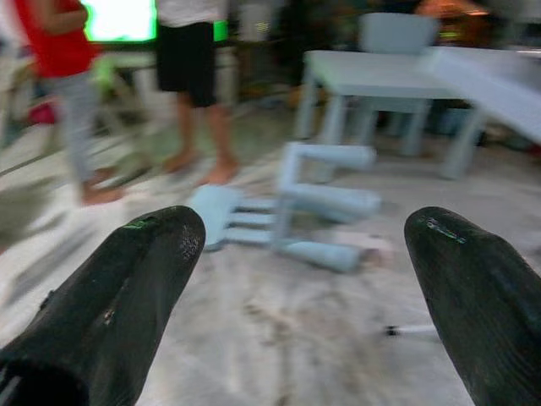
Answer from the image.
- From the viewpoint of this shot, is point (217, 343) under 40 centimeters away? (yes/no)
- No
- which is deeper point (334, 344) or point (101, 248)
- Point (334, 344)
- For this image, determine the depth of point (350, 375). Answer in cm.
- Approximately 87.2 centimeters
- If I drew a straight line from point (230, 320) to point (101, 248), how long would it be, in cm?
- Approximately 94.8 centimeters
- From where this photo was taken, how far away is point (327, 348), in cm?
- Approximately 91.8 centimeters
